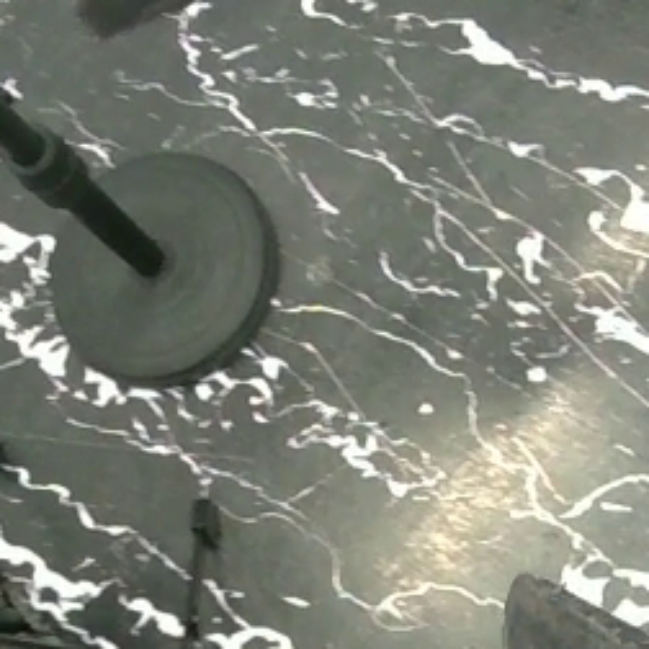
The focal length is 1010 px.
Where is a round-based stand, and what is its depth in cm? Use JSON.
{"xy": [163, 330], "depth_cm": 47.0}
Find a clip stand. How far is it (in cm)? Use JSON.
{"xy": [168, 253], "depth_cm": 47.3}
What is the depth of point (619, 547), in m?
0.414
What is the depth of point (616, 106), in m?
0.438
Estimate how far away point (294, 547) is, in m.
0.456
